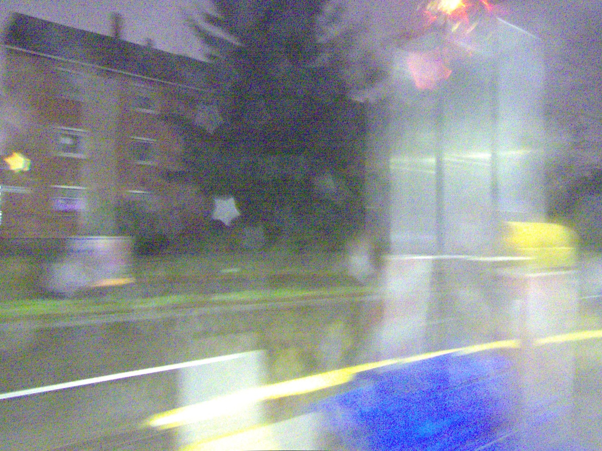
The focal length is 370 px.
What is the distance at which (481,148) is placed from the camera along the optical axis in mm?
2802

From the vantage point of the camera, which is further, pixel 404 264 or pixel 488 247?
pixel 404 264

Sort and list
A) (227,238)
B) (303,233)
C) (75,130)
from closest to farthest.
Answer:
(303,233) < (227,238) < (75,130)

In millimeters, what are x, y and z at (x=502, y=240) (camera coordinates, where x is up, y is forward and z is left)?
(-103, 2630, -1407)

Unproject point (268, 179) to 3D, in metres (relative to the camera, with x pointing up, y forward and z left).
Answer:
(1.61, 13.47, 1.17)

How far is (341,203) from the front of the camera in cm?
1205

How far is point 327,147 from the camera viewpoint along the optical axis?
15.5 m

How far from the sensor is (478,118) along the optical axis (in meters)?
2.87

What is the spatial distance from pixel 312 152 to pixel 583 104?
40.4ft

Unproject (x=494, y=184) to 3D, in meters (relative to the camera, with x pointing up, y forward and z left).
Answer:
(0.28, 2.69, -1.38)

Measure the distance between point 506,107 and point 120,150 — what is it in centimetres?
2006

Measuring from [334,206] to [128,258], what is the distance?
6.35 m

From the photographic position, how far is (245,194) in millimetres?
13907

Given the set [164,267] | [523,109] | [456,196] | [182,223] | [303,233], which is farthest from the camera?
[182,223]

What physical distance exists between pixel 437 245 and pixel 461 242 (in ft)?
0.78

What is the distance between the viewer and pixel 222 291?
26.3ft

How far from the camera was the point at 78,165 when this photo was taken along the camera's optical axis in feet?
59.7

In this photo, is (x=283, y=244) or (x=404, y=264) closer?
(x=404, y=264)

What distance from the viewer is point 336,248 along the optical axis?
1341cm

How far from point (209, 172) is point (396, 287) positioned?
1138 cm

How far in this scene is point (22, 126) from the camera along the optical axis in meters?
17.0

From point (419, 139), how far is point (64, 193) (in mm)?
19446

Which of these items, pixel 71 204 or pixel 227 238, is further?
pixel 71 204
